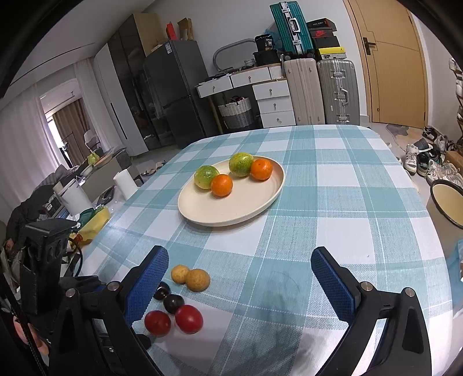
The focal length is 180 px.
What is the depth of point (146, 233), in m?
0.308
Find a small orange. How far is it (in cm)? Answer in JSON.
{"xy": [222, 183], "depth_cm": 30.7}
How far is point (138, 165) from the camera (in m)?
2.477
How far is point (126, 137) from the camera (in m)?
2.607
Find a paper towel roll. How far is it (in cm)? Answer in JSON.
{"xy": [123, 179], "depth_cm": 60.1}
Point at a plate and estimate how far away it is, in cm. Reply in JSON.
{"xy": [251, 196], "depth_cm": 30.4}
